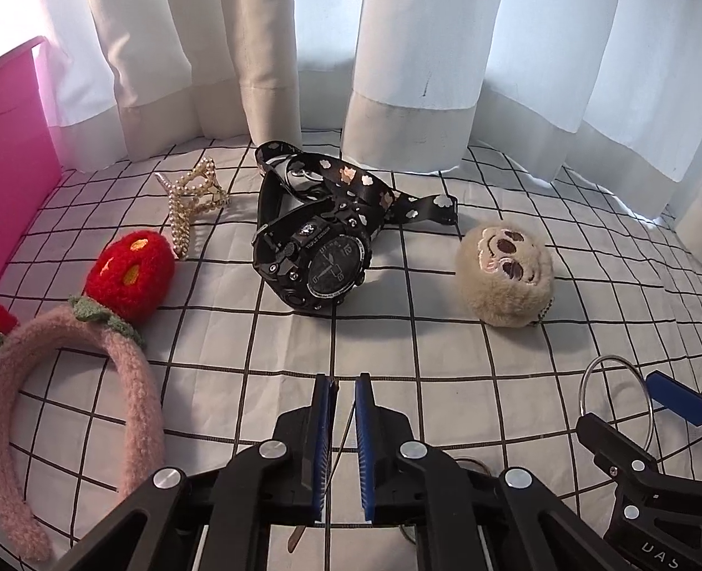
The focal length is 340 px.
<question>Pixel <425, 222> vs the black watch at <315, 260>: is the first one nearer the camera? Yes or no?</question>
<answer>No.</answer>
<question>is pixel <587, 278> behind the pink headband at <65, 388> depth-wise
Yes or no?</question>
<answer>Yes.</answer>
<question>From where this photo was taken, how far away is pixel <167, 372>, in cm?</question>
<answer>Its depth is about 16.8 cm.</answer>
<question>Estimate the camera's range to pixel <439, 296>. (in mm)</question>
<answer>215 mm, roughly.</answer>
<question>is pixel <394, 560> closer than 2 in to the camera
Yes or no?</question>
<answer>No.</answer>
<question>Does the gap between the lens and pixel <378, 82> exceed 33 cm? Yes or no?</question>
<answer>No.</answer>
